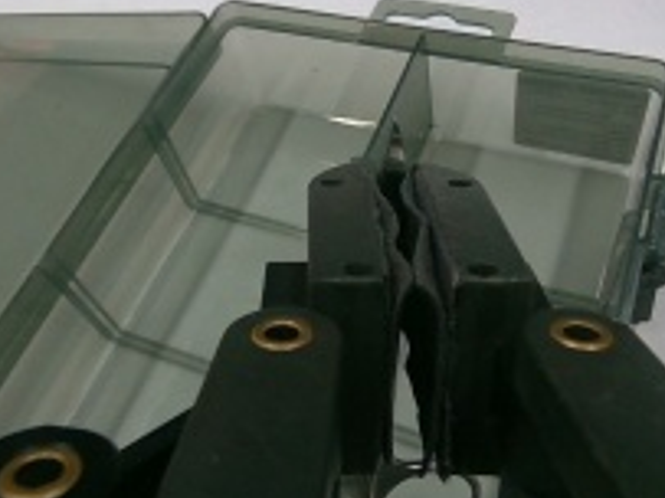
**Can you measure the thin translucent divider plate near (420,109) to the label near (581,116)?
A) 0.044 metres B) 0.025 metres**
A

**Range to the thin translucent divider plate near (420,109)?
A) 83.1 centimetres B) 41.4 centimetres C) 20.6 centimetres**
C

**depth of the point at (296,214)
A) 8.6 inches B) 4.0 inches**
A

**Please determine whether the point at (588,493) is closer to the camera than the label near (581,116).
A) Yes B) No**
A

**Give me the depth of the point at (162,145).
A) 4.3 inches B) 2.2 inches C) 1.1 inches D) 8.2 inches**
D

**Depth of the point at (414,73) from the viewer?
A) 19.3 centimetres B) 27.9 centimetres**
A

